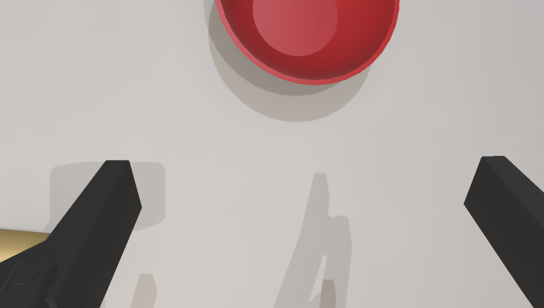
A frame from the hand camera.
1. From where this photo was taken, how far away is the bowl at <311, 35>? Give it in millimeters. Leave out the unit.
240
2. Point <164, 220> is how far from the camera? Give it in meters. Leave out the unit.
0.223
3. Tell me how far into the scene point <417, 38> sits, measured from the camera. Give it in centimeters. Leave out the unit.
25.9
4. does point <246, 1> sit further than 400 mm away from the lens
No.
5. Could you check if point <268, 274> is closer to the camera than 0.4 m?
Yes.
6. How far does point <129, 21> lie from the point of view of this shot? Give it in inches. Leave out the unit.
8.8
